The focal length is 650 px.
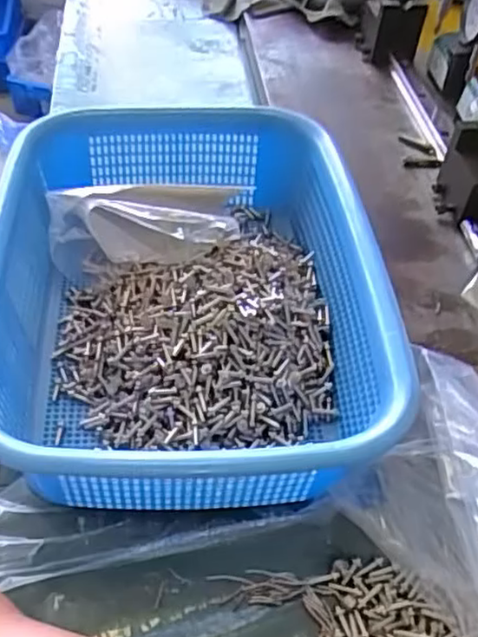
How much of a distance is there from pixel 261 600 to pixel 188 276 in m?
0.182

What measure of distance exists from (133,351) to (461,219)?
0.249 meters

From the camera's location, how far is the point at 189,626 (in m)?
0.274

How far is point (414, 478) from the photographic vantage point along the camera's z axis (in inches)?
12.37

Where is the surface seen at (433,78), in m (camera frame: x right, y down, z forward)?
(0.168, -0.209, 0.617)

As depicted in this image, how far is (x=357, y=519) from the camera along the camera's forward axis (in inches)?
12.01

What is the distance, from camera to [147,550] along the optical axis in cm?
29.2

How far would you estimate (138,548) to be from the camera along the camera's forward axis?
0.295 metres

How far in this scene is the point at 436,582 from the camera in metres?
0.296

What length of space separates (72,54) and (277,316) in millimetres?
458

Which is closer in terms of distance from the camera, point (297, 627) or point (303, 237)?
point (297, 627)

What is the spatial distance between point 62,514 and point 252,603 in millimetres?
101

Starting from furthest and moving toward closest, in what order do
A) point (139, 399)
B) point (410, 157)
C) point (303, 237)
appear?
point (410, 157) → point (303, 237) → point (139, 399)

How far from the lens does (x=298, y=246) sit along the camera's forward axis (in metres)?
0.452

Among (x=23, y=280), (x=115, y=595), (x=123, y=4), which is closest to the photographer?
(x=115, y=595)

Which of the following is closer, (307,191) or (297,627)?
(297,627)

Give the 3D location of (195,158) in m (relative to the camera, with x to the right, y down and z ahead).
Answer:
(-0.033, -0.113, 0.480)

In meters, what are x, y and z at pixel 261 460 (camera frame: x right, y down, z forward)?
(0.008, 0.058, 0.261)

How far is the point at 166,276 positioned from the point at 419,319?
15.4cm

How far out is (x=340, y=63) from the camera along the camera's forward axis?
0.624m

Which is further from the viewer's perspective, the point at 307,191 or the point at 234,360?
the point at 307,191

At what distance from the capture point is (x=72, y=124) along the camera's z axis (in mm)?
450
